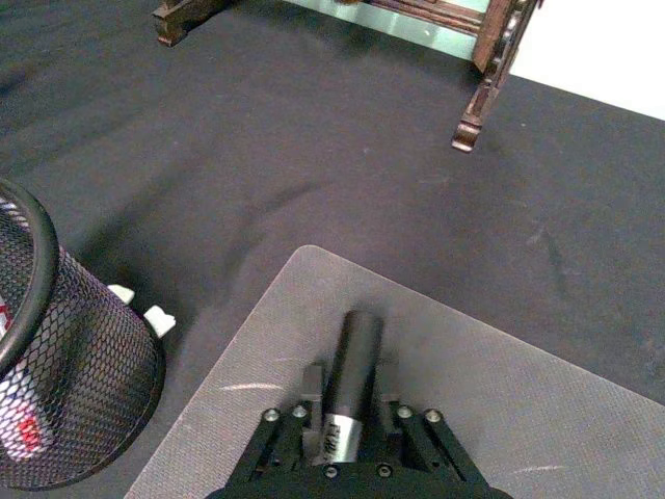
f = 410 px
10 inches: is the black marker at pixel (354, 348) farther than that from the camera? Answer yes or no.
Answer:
no
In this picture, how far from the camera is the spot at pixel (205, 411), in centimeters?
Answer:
It's about 18.0 centimeters away.
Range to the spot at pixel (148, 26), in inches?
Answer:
Maybe 13.6 inches.
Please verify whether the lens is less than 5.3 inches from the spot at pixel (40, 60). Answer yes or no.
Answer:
no
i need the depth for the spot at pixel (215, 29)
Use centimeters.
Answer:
Its depth is about 34.3 centimeters.
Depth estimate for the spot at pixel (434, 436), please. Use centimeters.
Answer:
I'd say 12.9 centimeters.
